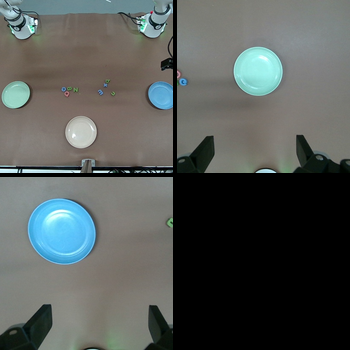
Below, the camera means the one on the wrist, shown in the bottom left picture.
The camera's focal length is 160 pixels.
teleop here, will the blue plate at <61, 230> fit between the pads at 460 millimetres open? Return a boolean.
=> True
